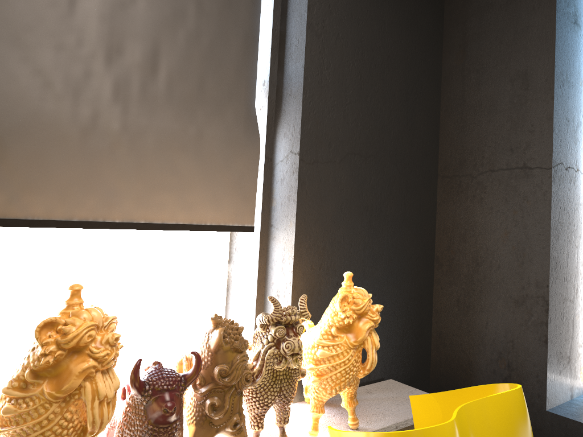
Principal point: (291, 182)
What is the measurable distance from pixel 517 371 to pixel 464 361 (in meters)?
0.31

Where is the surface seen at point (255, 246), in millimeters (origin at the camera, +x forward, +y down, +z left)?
(2543, 327, 183)

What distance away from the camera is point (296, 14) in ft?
8.23

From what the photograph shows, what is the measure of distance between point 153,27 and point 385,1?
1329mm

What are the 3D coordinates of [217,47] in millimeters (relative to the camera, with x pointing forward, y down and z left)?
(2386, -638, 349)

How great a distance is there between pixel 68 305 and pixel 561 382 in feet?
8.03

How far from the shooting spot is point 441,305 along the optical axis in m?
3.00

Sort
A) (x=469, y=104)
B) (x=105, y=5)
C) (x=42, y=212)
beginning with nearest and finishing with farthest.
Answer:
1. (x=42, y=212)
2. (x=105, y=5)
3. (x=469, y=104)

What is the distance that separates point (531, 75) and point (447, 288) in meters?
1.29

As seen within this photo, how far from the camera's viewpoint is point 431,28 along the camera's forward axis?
121 inches

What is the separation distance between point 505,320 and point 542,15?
64.3 inches

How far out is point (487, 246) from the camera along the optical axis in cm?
281

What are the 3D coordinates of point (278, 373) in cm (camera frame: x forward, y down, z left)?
(183, 70, 5)

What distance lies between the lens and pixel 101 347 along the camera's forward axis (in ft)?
4.38

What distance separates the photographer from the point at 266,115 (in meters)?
2.56

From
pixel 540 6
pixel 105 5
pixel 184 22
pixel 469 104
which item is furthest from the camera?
pixel 469 104

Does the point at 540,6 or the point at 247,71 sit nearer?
the point at 247,71

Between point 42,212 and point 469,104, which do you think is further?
point 469,104

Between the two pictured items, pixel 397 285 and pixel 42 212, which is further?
pixel 397 285

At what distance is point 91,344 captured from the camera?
1327 millimetres

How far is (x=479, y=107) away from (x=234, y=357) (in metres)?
2.06

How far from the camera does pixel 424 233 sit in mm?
3005

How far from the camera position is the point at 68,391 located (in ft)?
4.19
